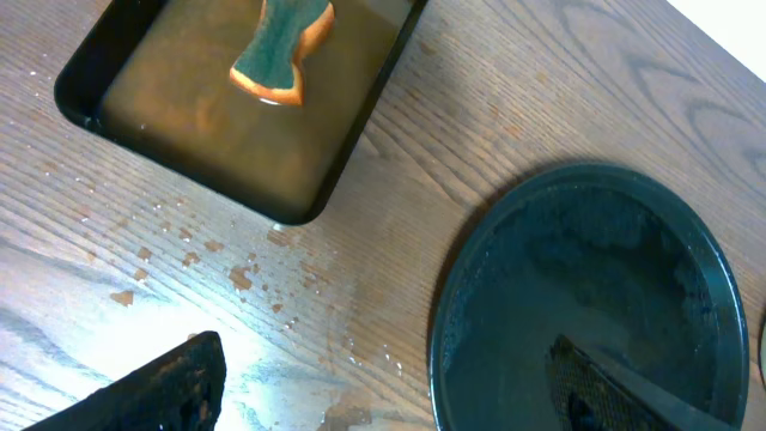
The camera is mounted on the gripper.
wrist view, how much up or down to line the jaws with the green-orange sponge at (281, 48)? -> Target offset 57 millimeters up.
If I wanted my jaws lined up with the green-orange sponge at (281, 48), how far would I slide sideways? -> 80 millimeters to the left, more or less.
How much distance separates the camera from the green-orange sponge at (281, 48)? -> 295 millimeters or so.
